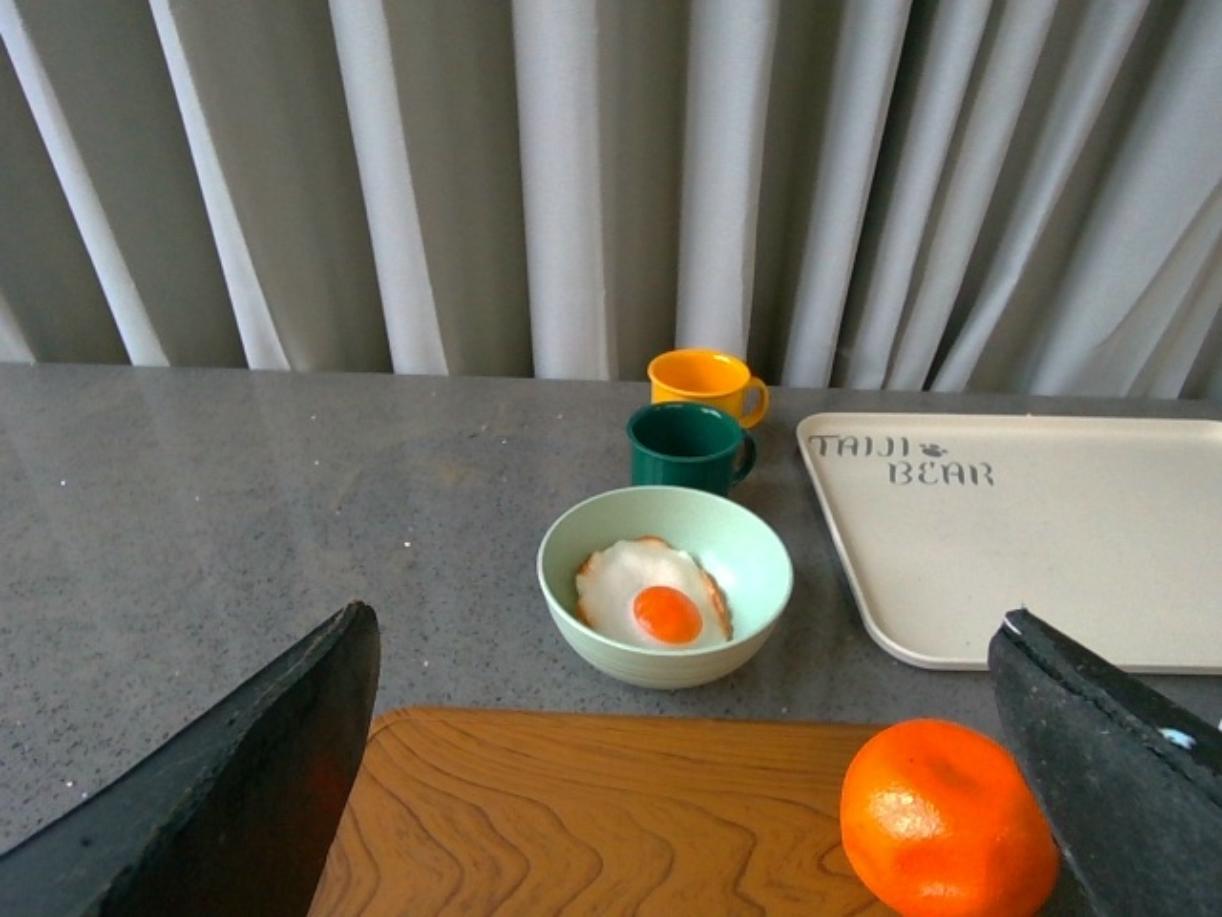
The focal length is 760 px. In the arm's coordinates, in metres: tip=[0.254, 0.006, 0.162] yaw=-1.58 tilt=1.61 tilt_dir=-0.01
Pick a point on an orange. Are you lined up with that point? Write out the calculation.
Orange: pixel (948, 822)
Where the gripper would land if lowered straight down: below the image
Error right in the image ≈ 0.111 m
Error up in the image ≈ 0.093 m
Image right, in the arm's axes = (cos(yaw), sin(yaw)) = (cos(-1.58), sin(-1.58)) = (-0.009, -1.000)
Image up, in the arm's axes = (-sin(yaw), cos(yaw)) = (1.000, -0.009)
Move = error right * image right + error up * image up = 0.111 * (-0.009, -1.000) + 0.093 * (1.000, -0.009) = (0.092, -0.112) m
Target = tip + move = (0.254, 0.006) + (0.092, -0.112) = (0.346, -0.106) m
Distance to move = sqrt(0.092^2 + (-0.112)^2) = 0.145 m
Lined up (within 0.02 m)? 0.145 >= 0.02, so no
